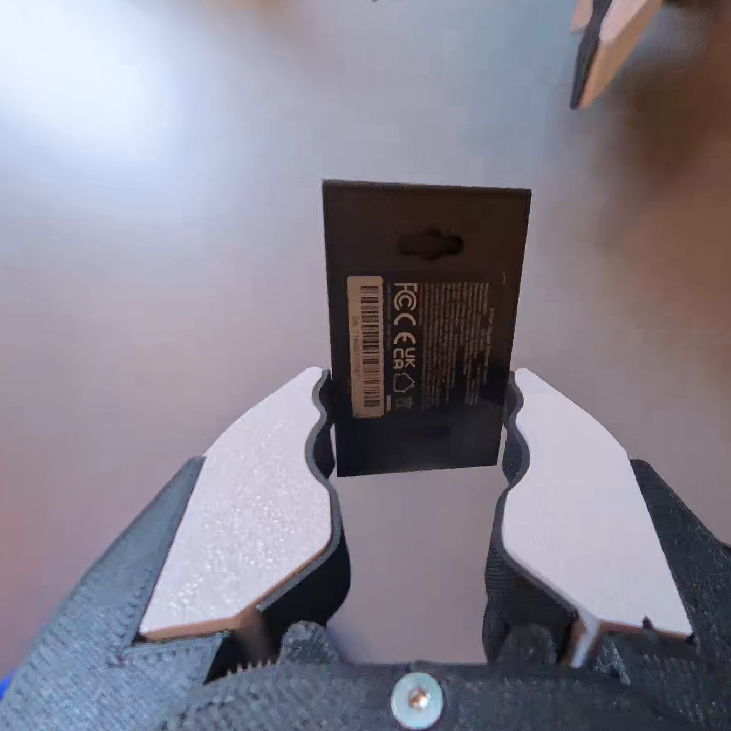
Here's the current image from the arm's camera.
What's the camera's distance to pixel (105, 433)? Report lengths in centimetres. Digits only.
26.7

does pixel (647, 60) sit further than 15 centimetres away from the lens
Yes

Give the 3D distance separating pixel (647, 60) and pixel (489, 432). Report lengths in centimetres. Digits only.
30.4

